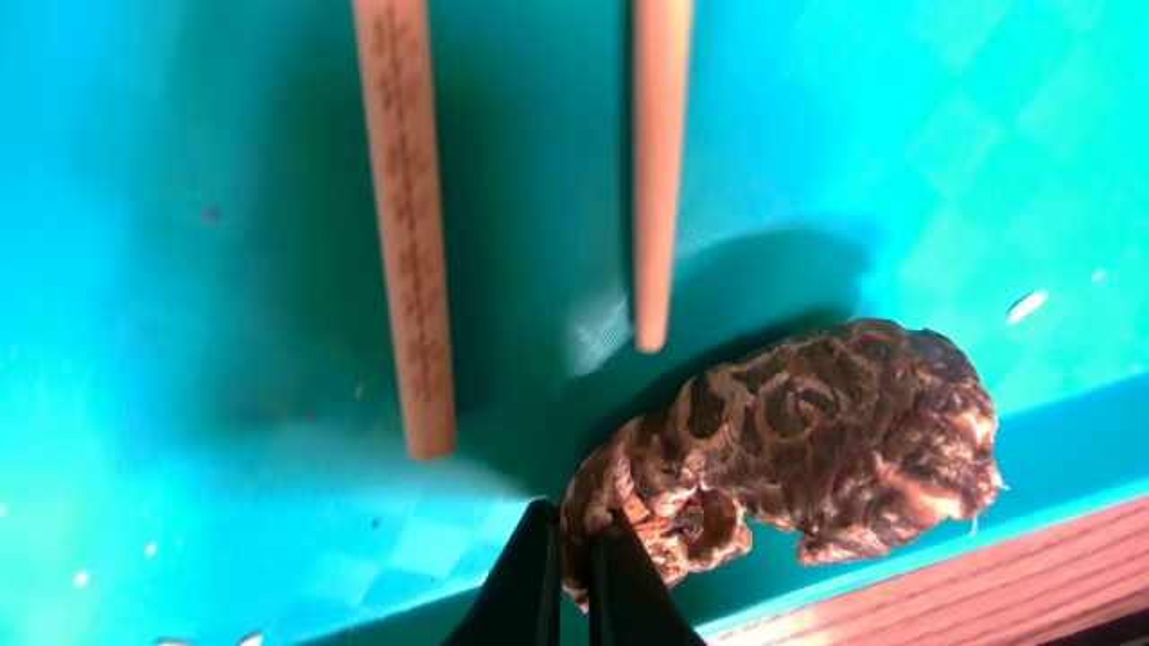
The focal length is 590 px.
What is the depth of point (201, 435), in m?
0.086
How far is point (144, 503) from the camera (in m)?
0.090
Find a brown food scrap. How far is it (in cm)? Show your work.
Pixel: (823, 436)
Endpoints: (566, 490), (996, 416)
Apparent span = sqrt((996 - 566)^2 + (490 - 416)^2) = 436 px
True span: about 6.1 cm
Depth = focal length * true span / apparent span = 590 * 6.1 / 436 = 8.3 cm
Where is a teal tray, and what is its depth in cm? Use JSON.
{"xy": [916, 185], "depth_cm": 8.4}
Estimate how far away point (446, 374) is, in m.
0.082
